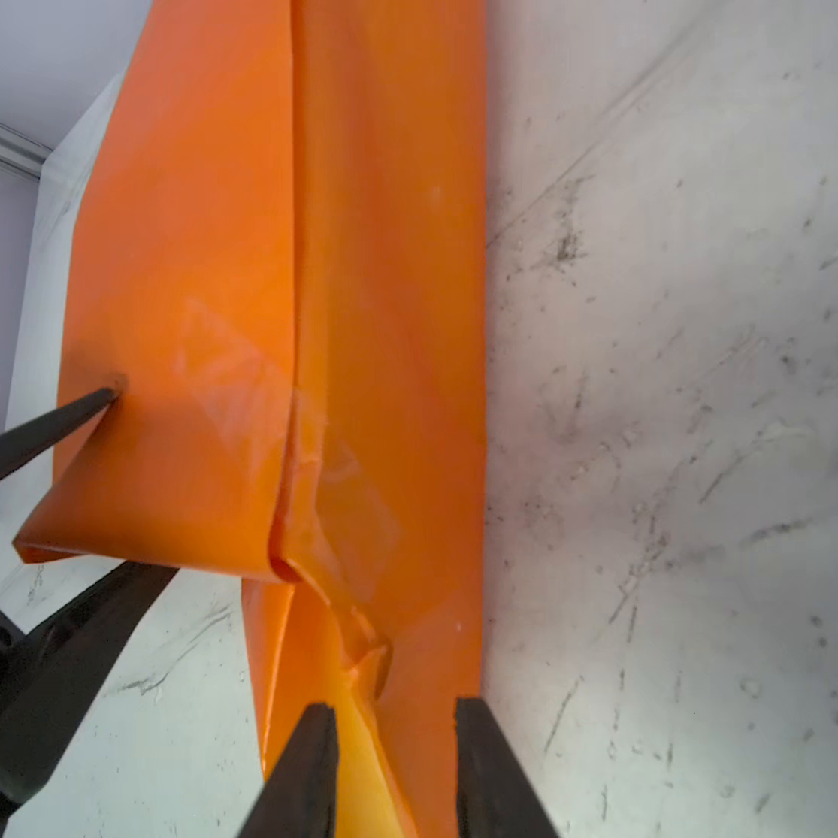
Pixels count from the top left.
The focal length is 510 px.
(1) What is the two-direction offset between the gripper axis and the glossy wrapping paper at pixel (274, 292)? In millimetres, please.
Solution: Move the gripper 25 millimetres left and 66 millimetres up.
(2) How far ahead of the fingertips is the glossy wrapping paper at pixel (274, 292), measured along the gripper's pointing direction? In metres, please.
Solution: Looks like 0.048 metres.
